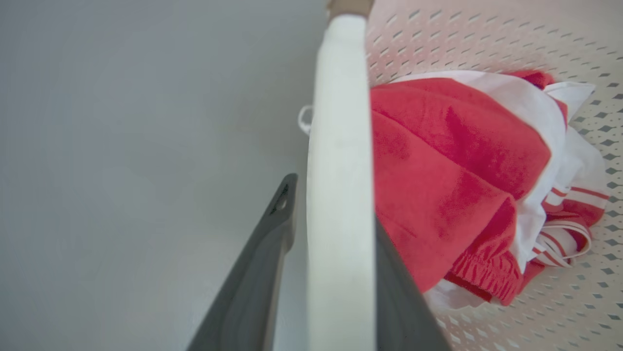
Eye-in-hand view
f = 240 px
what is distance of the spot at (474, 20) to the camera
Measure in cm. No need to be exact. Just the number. 12
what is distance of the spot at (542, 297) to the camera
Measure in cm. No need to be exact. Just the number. 18
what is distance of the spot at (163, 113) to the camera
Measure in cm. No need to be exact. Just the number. 20
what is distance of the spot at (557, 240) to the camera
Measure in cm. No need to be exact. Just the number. 18
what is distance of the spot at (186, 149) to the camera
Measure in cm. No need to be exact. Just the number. 21
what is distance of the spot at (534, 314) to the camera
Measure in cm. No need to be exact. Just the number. 16
